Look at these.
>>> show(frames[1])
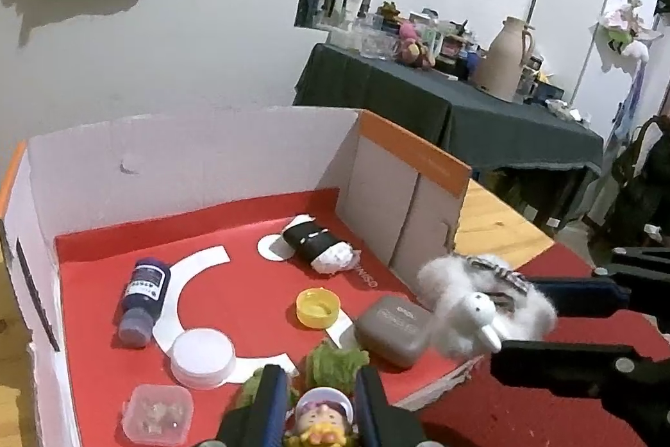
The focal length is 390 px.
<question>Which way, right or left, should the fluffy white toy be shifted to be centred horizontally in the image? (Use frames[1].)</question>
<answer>left</answer>
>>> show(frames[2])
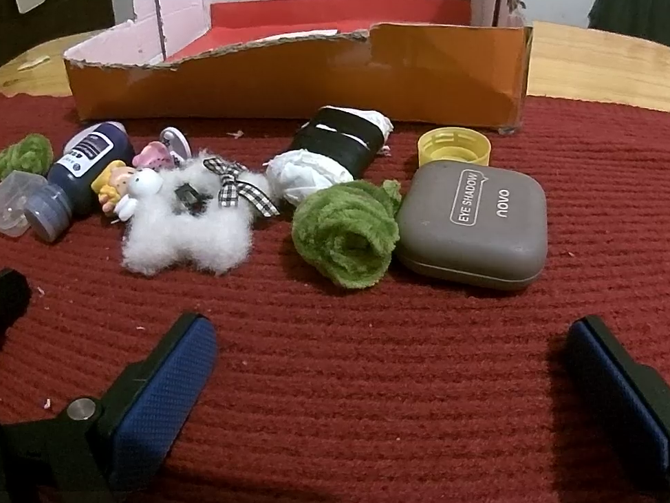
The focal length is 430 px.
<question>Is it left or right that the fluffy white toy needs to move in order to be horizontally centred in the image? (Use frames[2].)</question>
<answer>right</answer>
